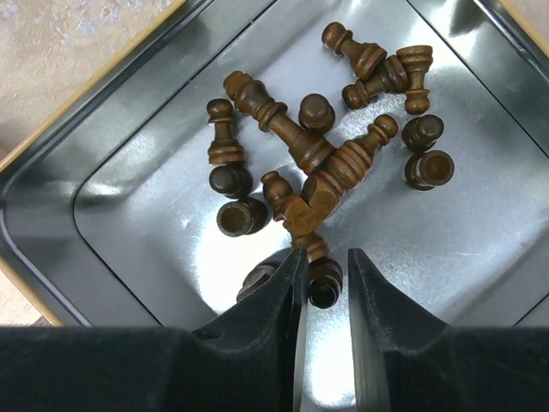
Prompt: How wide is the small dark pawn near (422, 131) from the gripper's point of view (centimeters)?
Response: 1.3 centimeters

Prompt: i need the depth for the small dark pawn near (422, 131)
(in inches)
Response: 6.3 inches

